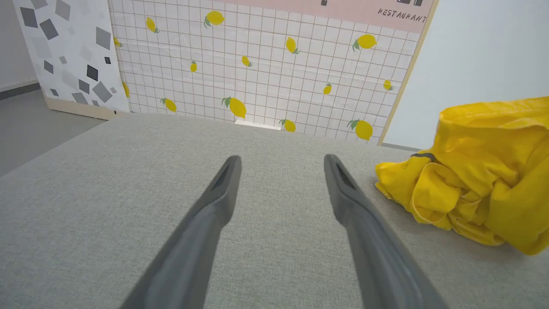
how far away is the garment located at (x=485, y=171) from the spot at (x=372, y=265)
I need it in inches. Round it. Number only.
9
Please determine how far apart the spot at (x=80, y=232) and the spot at (x=327, y=210) are. I need it in inches. Round it. Number only.
10
Where along the depth axis is the garment located at (x=485, y=171), counting from the camera (inches)? Round it. Number only.
8
Say the depth of the spot at (x=393, y=201). I need it in inches. Round it. Number only.
11
Give me the depth of the spot at (x=227, y=292). I need it in inches. Round it. Number only.
7
Estimate depth: the spot at (x=327, y=210). I need it in inches. Round it. Number only.
10
Please tell me whether the spot at (x=75, y=77) or the spot at (x=233, y=263) is farther from the camera.
spot at (x=75, y=77)
Along the viewing direction, how far away is the spot at (x=80, y=232) (inches)? Round it. Number only.
8
